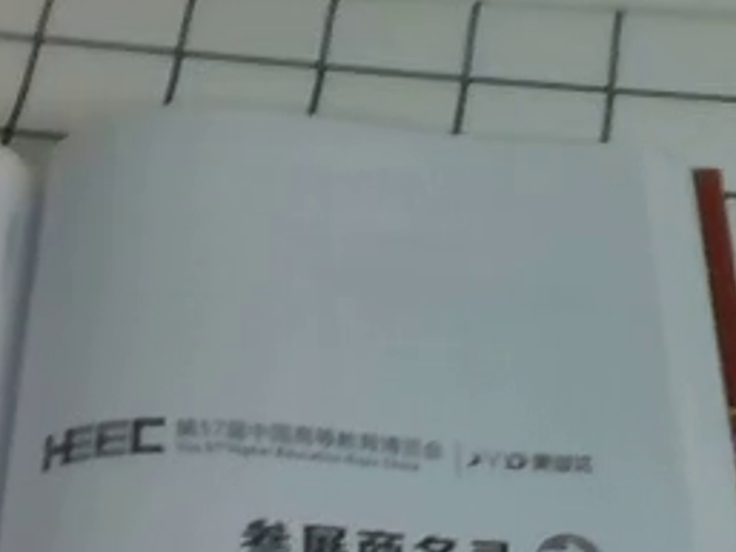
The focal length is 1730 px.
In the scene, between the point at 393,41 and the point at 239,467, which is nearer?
the point at 239,467

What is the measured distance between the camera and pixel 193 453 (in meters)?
0.488

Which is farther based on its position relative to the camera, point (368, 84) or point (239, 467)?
point (368, 84)

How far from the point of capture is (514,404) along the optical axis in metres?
0.489

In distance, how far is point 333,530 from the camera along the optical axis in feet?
1.531

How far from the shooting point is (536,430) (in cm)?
48.2

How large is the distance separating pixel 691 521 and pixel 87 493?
0.544 ft

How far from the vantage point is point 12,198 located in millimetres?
561

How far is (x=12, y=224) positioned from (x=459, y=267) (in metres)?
0.141

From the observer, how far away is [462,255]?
0.525 m

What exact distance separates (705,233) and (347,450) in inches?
5.30

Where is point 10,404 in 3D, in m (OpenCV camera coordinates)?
(-0.104, 0.038, 0.516)

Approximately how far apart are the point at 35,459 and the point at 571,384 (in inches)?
5.98

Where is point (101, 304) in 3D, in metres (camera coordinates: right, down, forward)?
(-0.079, 0.009, 0.526)

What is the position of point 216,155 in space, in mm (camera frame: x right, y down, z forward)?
(-48, -38, 564)

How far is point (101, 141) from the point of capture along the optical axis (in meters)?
0.576

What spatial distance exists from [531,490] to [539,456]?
11 millimetres

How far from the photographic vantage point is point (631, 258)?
1.703 feet

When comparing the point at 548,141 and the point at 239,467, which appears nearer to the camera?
the point at 239,467

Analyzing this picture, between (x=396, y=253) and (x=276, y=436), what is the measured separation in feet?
0.242

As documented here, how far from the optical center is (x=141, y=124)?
57.9 centimetres
